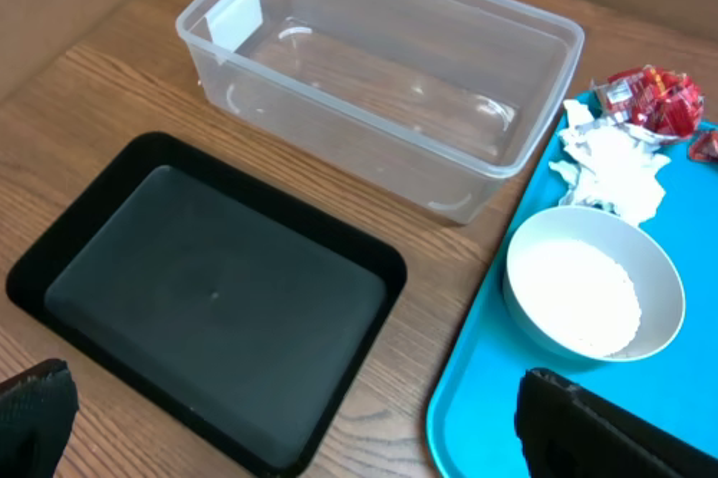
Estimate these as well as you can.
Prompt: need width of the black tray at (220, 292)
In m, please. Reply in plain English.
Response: Somewhere near 0.271 m.

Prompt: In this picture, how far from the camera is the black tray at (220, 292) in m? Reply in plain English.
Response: Looks like 0.390 m.

